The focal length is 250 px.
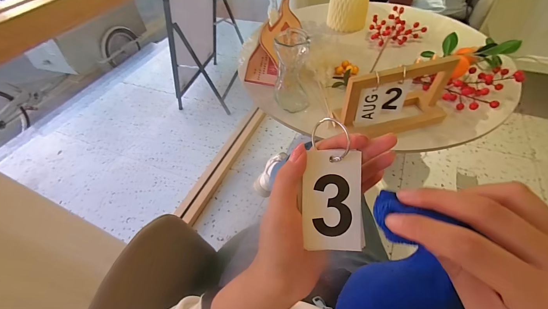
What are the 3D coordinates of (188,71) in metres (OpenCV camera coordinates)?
(-0.554, -0.533, 1.653)

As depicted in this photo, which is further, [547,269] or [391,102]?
[391,102]

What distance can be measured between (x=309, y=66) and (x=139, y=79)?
6.157 feet

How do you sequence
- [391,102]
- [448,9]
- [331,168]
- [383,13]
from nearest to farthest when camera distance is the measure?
1. [331,168]
2. [391,102]
3. [383,13]
4. [448,9]

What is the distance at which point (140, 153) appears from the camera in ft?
4.928

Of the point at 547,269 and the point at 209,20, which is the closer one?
the point at 547,269

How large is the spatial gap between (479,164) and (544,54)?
0.748 m

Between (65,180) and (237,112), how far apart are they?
40.66 inches

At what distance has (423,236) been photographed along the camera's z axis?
0.139 m

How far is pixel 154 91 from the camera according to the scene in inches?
75.32

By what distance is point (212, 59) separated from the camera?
2.071 metres

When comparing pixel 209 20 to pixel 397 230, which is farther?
pixel 209 20

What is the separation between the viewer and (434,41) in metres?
0.686

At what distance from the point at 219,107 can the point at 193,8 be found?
64.3 centimetres

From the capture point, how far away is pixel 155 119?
1685 mm

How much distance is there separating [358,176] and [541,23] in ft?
6.101

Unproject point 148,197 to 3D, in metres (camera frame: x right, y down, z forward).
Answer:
(-0.640, 0.217, 1.301)

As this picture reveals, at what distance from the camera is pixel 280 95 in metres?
0.538

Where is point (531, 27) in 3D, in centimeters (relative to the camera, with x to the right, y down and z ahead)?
(135.6, -66.8, 133.1)

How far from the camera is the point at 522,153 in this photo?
1308 millimetres

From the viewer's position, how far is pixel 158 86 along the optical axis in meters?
1.950

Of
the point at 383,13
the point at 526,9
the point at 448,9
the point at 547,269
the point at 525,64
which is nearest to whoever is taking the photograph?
the point at 547,269

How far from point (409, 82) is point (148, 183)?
4.284 feet
